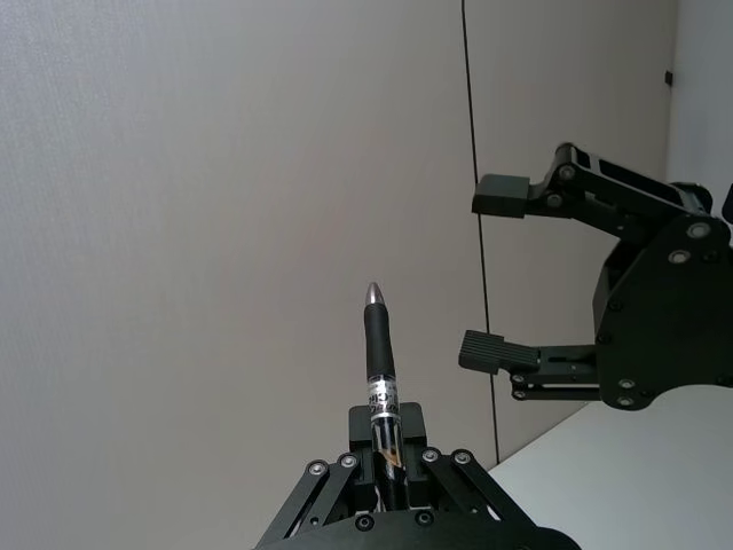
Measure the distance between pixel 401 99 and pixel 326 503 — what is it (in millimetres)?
371

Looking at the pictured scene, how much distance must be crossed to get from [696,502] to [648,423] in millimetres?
142

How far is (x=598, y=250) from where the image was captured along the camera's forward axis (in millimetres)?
639

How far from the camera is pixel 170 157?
0.315 meters

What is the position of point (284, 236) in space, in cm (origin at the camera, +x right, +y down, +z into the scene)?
(-6.8, -2.6, 36.9)

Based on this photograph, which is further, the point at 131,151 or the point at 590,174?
the point at 131,151

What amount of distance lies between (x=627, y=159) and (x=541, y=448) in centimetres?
42.9

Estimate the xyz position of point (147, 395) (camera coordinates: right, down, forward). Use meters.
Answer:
(-0.158, 0.091, 0.320)

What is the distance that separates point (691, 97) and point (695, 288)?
70.4 centimetres

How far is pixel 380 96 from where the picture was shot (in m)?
0.409

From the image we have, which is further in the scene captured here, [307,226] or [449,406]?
[449,406]

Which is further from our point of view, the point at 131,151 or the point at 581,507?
the point at 581,507

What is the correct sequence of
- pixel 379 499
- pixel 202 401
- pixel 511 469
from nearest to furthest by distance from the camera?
1. pixel 379 499
2. pixel 202 401
3. pixel 511 469

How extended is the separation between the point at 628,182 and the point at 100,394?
0.329 metres

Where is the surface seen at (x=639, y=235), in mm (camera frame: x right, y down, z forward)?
(91, -11, 151)

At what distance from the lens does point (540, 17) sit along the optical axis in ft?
1.694

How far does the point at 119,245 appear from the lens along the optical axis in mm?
302

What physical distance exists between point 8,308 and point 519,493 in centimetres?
50.5

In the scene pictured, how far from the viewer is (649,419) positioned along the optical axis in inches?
24.35

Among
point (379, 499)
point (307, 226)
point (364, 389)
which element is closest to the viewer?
point (379, 499)

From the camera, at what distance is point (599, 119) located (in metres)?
0.608

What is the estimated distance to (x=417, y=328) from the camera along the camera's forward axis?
0.460m

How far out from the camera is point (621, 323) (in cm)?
16.7
